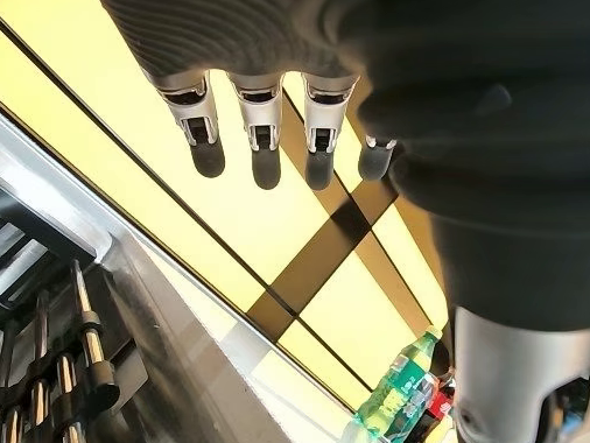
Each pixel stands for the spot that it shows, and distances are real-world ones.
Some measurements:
Straight-line distance, point (21, 199) to point (500, 88): thirty-eight centimetres.
Comparing point (21, 199) with point (181, 53), the nearer to the camera is point (181, 53).
A string stretched from point (85, 255) to point (271, 5) would measure thirty-four centimetres.
The camera is separated from point (271, 5) by seven centimetres.
The estimated depth of point (85, 255) from the camera is thirty-four centimetres.
The segment joining point (302, 308) and point (150, 0) has a length of ninety-six centimetres.
